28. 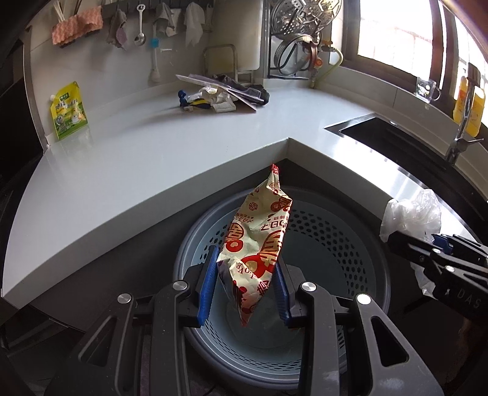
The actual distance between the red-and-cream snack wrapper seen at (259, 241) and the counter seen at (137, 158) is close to 8 in.
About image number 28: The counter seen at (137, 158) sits 9 in from the camera.
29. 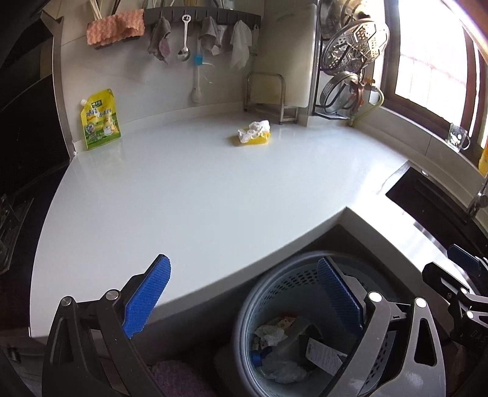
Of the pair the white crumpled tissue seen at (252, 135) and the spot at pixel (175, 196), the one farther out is the white crumpled tissue seen at (252, 135).
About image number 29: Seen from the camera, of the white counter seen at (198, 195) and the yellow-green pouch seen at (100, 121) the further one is the yellow-green pouch.
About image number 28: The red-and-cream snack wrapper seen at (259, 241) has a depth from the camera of 5 in.
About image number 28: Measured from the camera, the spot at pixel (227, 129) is 11 in away.
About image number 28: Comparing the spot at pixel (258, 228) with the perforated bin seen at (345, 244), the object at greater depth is the perforated bin seen at (345, 244).
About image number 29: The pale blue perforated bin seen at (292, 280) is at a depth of 11 in.
